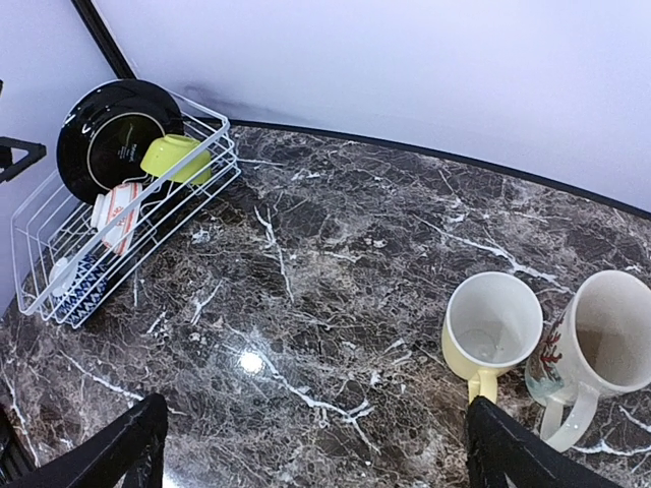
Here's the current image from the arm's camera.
Query: Suppose the picture is reflected across a vertical line. Would the cream patterned mug at 610,341 then sit to the right or left of the yellow mug at 491,325?
Result: Left
Query: Within the frame, could more equal-width items be lined up side by side to the left of the cream patterned mug at 610,341 than to its right?
Result: Yes
